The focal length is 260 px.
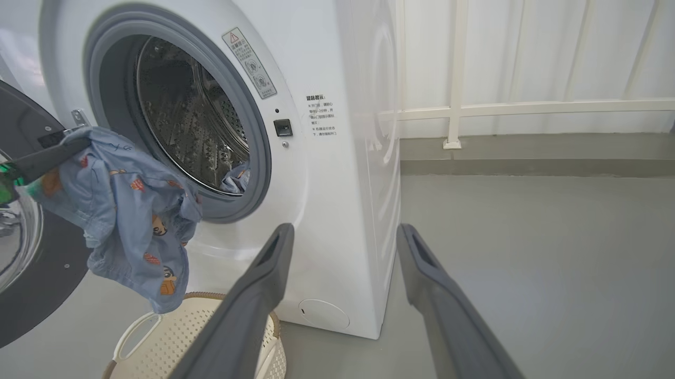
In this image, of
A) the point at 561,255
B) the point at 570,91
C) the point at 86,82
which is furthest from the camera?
the point at 570,91

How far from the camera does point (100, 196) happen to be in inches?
10.47

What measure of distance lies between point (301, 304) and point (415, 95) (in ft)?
2.852

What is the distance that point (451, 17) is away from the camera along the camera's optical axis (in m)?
0.850

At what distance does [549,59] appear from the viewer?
85.3 centimetres

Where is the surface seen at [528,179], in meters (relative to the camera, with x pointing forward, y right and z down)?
(0.899, 0.674, -0.034)

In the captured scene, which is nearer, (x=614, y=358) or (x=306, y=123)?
(x=306, y=123)

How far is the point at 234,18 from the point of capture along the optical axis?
268 millimetres

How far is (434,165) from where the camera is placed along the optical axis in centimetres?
101.1

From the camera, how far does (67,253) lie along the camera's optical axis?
41.9 cm

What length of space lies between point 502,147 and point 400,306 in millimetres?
787

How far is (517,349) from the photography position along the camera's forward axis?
1.513 ft

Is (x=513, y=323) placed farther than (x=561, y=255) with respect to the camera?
No

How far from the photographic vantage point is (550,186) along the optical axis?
0.844m

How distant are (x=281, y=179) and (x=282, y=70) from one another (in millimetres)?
154

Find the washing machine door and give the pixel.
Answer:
(47, 295)

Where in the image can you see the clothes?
(132, 211)

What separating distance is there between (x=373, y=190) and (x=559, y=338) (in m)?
0.463

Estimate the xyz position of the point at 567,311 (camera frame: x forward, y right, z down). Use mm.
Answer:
(502, 464, 250)
